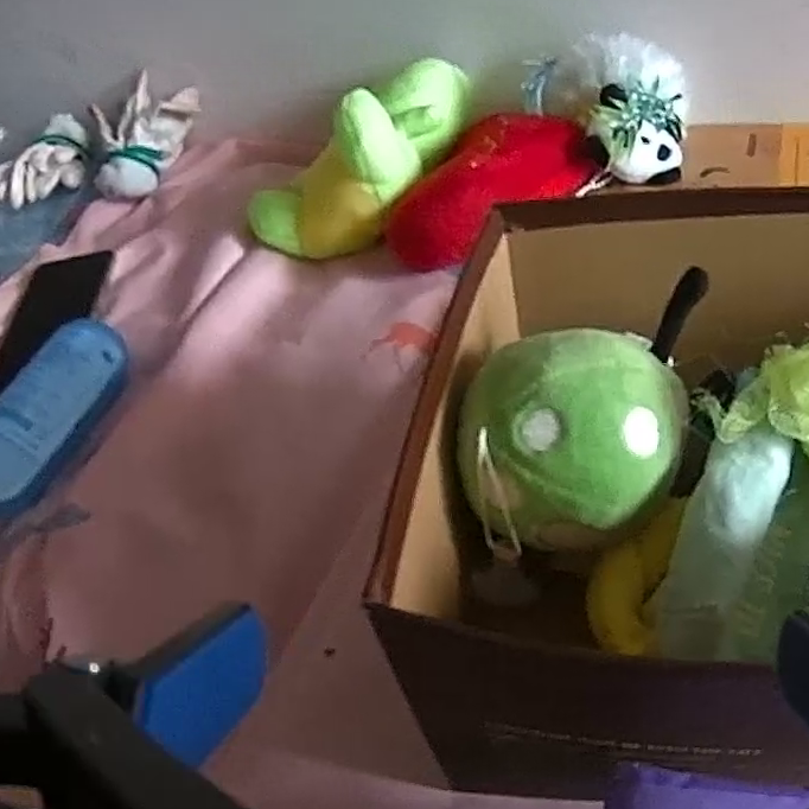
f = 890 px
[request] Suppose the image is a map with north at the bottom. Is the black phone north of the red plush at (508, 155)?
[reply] yes
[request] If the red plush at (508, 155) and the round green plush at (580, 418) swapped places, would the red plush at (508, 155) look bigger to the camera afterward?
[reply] yes
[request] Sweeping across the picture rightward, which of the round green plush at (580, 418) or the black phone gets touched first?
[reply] the black phone
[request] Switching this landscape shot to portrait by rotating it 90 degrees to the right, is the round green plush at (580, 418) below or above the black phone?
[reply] below
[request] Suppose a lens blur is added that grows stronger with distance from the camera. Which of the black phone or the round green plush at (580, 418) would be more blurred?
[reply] the black phone
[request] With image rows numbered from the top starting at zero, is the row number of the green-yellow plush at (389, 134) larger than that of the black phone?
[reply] no
